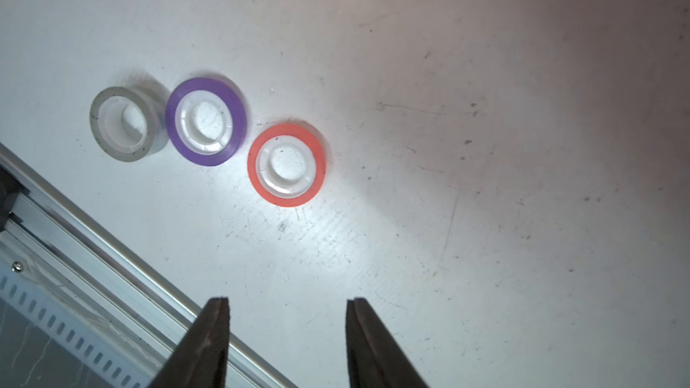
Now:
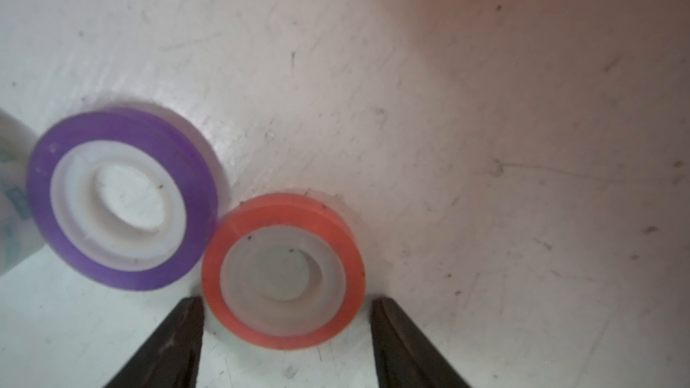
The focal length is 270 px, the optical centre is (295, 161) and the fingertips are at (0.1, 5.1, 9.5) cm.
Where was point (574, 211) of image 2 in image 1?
[424, 130]
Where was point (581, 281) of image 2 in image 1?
[436, 173]
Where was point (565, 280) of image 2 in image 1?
[427, 172]
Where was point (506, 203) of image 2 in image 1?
[388, 126]
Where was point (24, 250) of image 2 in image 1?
[159, 145]
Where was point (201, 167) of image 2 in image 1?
[241, 106]
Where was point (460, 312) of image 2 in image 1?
[371, 190]
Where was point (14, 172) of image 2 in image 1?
[160, 106]
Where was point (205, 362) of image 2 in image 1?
[237, 218]
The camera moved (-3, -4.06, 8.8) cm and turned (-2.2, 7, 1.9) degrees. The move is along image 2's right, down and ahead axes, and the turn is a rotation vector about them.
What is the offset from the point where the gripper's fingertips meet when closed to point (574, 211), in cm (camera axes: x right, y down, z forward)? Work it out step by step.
Same point in image 1: (424, 130)
Lens distortion: small
Without the rotation = (424, 130) rotated by (2.2, -7, -1.9) degrees = (385, 118)
Disparity in x = 385 − 574 = -189 px
Pixels from centre = 385 − 295 = 90 px
Depth = (focal length × move right − pixels from centre × move ahead) / disparity = (270 × (-3) − 90 × 8.8) / (-189) = (-810 − 792) / (-189) = -1602 / (-189) = 8.5 cm
Right of the camera = (x − centre x) × depth / focal length = (574 − 295) × 8.5 / 270 = 8.8 cm
Down from the camera = (y − centre y) × depth / focal length = (211 − 161) × 8.5 / 270 = 1.6 cm
From the fingertips = (right, down, depth) − fingertips = (8.8, 1.6, 8.5) − (0.1, 5.1, 9.5) = (8.7, -3.5, -1.0) cm
Between the fingers? no
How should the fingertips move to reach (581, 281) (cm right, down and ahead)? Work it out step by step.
Same point in image 1: (436, 173)
Lens distortion: small
Without the rotation = (436, 173) rotated by (2.2, -7, -1.9) degrees = (396, 158)
Disparity in x = 396 − 581 = -185 px
Pixels from centre = 396 − 295 = 101 px
Depth = (focal length × move right − pixels from centre × move ahead) / disparity = (270 × (-3) − 101 × 8.8) / (-185) = (-810 − 888.8) / (-185) = -1698.8 / (-185) = 9.2 cm
Right of the camera ≈ 9.8 cm
Down from the camera ≈ 3.8 cm
From the fingertips = (right, down, depth) − fingertips = (9.8, 3.8, 9.2) − (0.1, 5.1, 9.5) = (9.7, -1.3, -0.3) cm
Between the fingers? no
